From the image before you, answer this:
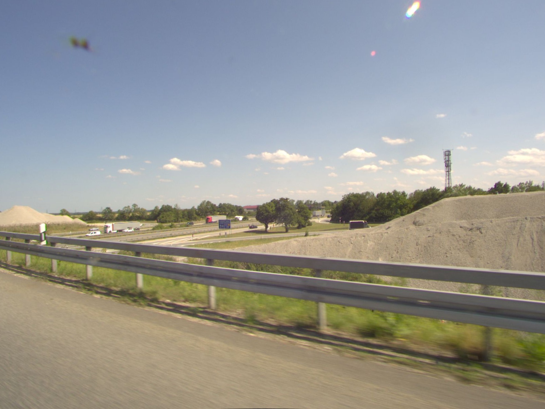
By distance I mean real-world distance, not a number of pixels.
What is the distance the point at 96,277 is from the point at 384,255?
31.6 metres

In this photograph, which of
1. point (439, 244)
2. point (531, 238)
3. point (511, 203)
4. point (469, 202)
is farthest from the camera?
point (469, 202)

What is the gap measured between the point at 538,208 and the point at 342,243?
819 inches

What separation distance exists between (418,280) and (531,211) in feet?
55.8

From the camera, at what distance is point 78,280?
8005 millimetres

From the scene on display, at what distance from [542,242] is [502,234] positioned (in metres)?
2.98

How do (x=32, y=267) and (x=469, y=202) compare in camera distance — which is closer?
(x=32, y=267)

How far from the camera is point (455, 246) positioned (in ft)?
104

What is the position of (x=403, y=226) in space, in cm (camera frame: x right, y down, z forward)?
(1680, 273, 4346)

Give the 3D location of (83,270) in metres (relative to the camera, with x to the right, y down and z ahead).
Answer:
(-5.09, 1.71, 8.80)

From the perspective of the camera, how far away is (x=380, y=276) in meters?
31.8

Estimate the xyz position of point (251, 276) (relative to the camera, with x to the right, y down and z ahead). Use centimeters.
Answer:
(-221, 744, 3554)

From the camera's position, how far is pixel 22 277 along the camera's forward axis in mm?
8414

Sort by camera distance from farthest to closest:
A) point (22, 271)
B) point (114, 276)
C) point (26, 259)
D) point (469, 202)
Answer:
point (469, 202) > point (26, 259) > point (22, 271) > point (114, 276)

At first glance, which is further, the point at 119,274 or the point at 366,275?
the point at 366,275

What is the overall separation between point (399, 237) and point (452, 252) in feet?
19.5

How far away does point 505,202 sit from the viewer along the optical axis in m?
39.3

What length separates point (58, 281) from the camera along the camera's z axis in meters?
7.95

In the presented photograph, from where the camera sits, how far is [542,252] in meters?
27.4

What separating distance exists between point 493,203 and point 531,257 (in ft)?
45.8

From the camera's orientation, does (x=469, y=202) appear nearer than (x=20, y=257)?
No

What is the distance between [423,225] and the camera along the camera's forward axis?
4160cm

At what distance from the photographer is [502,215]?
37.8m
